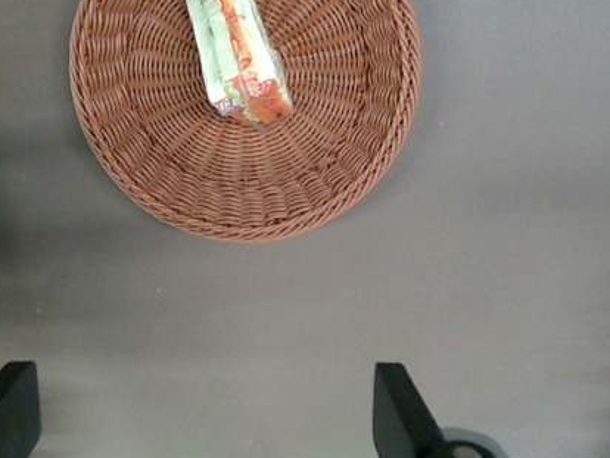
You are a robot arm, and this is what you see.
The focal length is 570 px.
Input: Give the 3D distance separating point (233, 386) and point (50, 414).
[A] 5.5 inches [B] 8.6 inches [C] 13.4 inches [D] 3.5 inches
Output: B
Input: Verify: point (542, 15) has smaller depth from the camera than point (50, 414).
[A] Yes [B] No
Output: A
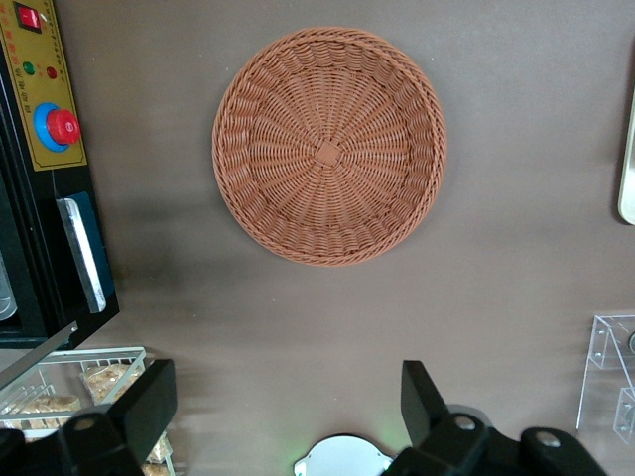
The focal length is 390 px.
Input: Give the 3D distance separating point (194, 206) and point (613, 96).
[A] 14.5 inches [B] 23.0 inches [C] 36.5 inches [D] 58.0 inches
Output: B
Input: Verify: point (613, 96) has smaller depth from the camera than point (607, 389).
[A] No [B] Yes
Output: B
